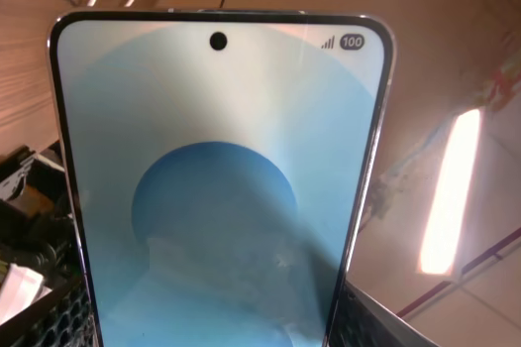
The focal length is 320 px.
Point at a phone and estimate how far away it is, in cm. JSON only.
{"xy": [220, 103], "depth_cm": 6.8}
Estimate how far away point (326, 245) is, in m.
0.081
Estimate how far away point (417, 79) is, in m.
0.765
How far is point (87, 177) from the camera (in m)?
0.075
